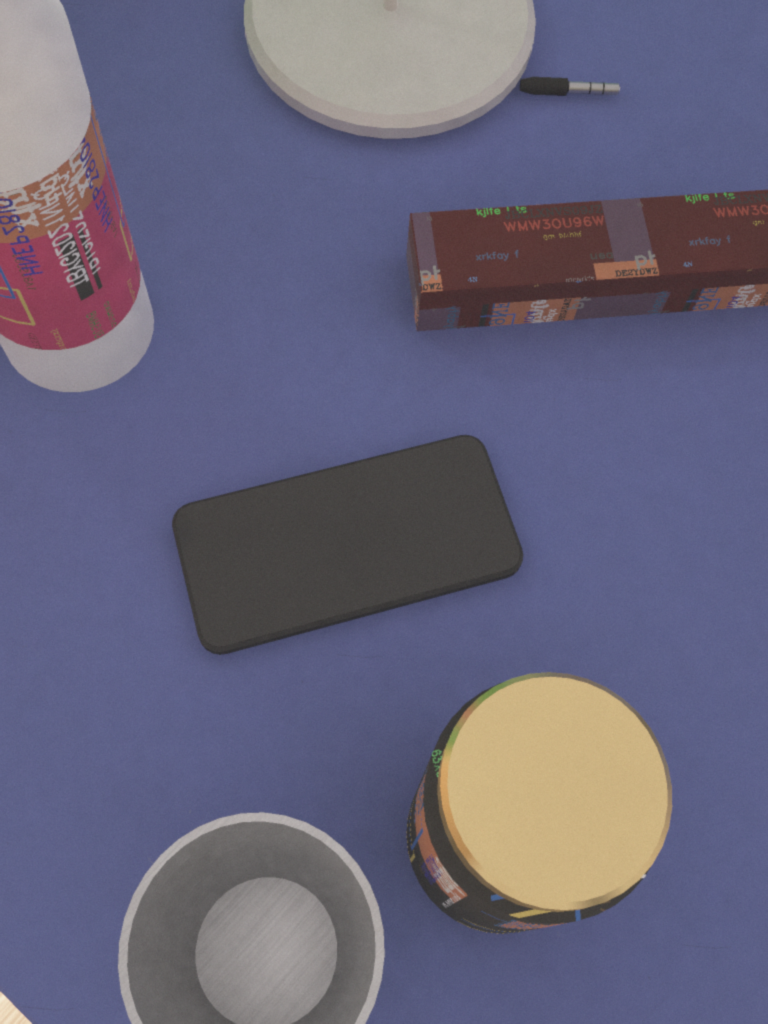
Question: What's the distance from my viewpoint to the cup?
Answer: 0.444m.

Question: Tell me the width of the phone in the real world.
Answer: 0.074m.

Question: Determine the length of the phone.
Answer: 0.153m.

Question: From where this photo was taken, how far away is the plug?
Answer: 0.615m.

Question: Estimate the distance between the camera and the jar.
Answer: 0.330m.

